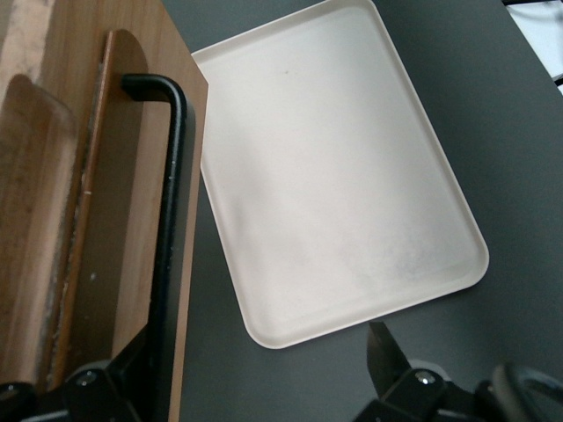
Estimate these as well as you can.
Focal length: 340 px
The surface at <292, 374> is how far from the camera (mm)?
366 mm
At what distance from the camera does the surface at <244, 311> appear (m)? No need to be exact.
0.38 m
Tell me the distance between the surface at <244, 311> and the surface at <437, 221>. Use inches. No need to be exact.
9 in
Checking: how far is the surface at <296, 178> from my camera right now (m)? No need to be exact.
0.40 m
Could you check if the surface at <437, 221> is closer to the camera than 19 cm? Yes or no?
no
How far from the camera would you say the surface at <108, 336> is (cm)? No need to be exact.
14 cm
